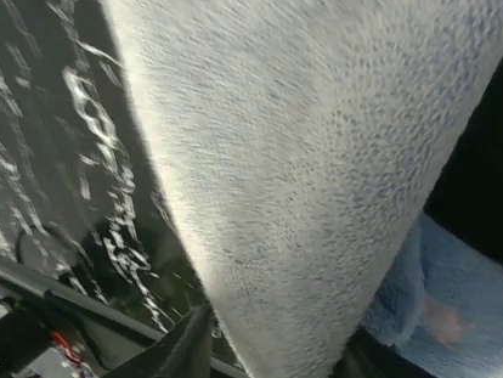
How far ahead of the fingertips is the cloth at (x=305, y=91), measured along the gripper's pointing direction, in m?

0.015 metres.

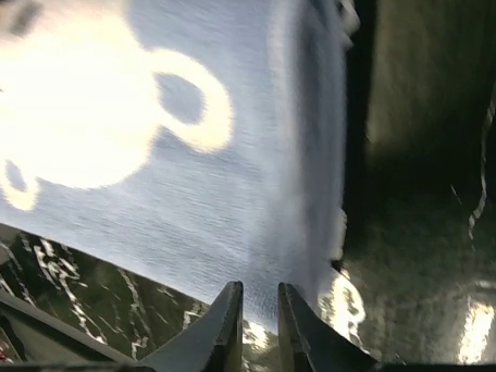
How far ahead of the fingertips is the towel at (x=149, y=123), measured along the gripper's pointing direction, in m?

0.050 metres.

